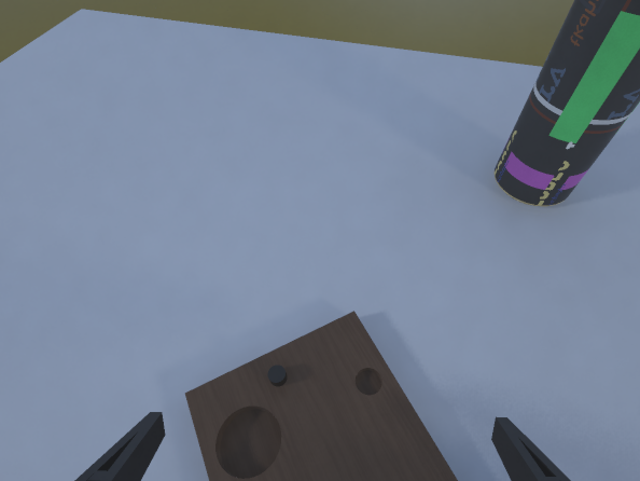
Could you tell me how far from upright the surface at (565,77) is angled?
approx. 0°

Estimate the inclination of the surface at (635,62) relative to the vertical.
approx. 0°

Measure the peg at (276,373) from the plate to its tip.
approx. 0.007 metres

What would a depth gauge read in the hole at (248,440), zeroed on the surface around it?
approx. 0.008 metres

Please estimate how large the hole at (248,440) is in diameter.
approx. 0.029 metres

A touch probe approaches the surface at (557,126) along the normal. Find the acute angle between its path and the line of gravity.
approx. 90°

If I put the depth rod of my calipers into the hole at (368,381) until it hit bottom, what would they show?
approx. 0.004 metres

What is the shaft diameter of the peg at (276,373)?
approx. 0.008 metres

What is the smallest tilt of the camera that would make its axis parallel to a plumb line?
approx. 37°

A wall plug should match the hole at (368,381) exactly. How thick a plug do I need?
approx. 0.013 metres

